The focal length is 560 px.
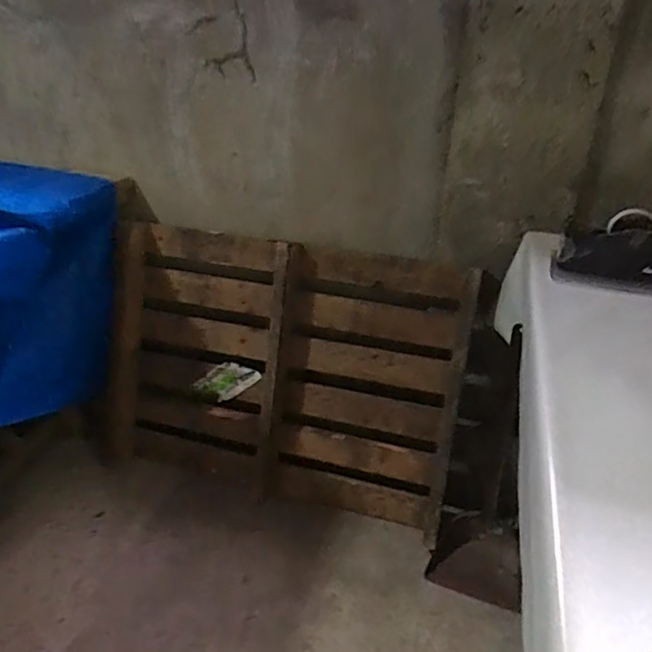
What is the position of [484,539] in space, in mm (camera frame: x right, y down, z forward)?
(392, 528, 1385)

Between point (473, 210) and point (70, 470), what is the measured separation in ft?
4.122

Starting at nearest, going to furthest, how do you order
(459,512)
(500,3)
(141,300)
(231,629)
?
(500,3) < (231,629) < (459,512) < (141,300)

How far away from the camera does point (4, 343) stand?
113.0cm

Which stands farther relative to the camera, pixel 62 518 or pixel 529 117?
pixel 62 518

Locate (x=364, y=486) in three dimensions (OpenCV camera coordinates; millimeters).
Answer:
(103, 436, 1519)

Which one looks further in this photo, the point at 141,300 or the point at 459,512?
the point at 141,300

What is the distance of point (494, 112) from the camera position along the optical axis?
1206 mm

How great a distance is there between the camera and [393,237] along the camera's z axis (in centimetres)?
136.9

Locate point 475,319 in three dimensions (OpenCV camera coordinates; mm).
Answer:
(352, -15, 1322)

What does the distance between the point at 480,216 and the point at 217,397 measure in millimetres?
861

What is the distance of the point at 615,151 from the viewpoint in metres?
1.165

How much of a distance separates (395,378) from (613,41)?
849mm

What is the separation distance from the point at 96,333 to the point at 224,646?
0.875 metres

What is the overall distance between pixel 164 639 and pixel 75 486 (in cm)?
49.9

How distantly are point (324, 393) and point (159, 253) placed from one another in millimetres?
591

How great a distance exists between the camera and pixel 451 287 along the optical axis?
4.429 ft

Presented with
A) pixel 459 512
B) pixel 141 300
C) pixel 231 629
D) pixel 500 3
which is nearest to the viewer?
pixel 500 3

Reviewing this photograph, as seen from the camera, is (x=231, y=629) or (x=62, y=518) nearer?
(x=231, y=629)

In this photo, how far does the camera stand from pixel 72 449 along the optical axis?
1.563 meters

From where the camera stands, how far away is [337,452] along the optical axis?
1.531 m

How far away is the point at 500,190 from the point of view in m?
1.255

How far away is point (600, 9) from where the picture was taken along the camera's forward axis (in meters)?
1.064
